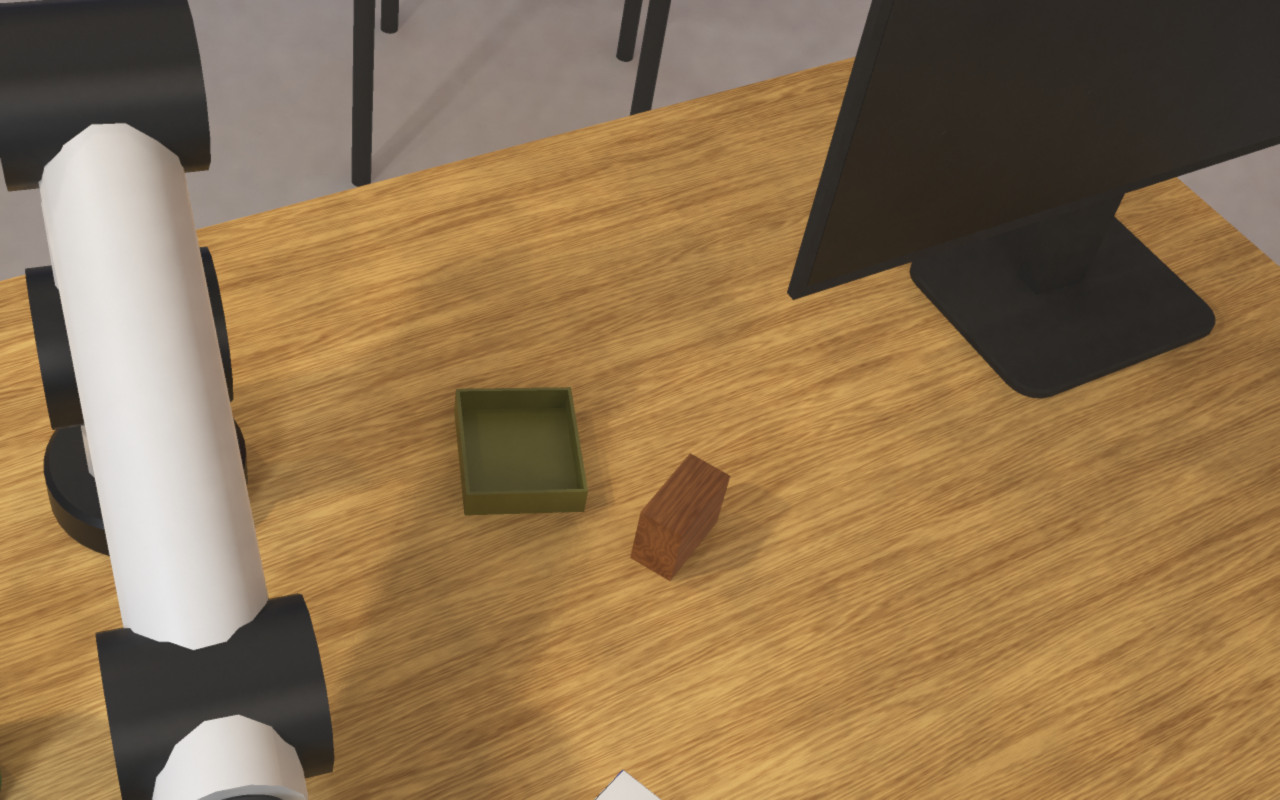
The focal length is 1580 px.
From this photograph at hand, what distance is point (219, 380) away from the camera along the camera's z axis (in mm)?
828

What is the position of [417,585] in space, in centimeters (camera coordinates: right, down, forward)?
(-14.4, 12.0, 102.7)

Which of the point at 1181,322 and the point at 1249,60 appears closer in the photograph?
the point at 1249,60

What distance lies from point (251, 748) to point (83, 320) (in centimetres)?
23.3

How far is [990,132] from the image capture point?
107.3cm

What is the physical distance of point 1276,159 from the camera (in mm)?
2641

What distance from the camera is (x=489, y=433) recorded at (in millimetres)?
1119

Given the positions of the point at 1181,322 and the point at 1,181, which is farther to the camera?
the point at 1,181

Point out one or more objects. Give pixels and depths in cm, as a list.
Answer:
- monitor (1032,148): 111.5 cm

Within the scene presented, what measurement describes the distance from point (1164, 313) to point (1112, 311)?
1.80 inches

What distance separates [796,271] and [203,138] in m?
0.42

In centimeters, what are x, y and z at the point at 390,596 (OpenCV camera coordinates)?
(-16.1, 12.6, 101.8)

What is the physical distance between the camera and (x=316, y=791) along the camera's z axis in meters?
0.92

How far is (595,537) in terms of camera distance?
1.07 metres

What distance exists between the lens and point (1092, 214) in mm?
1249

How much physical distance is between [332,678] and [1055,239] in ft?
2.17

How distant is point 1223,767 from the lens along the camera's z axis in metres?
1.02

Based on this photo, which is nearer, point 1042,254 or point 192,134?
point 192,134
